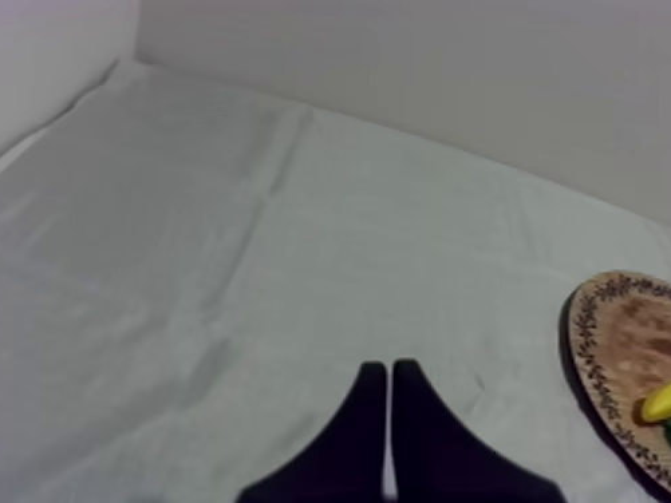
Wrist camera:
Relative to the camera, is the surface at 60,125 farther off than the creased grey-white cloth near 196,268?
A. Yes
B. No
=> A
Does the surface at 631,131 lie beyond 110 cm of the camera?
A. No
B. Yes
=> A
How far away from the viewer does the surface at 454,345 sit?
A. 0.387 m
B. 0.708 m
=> A
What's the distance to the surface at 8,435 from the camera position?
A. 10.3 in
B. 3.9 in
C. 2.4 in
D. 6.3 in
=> A
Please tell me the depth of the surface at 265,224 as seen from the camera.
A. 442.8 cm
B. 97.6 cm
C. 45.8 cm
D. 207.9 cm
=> C
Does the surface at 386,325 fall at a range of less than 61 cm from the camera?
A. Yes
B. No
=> A
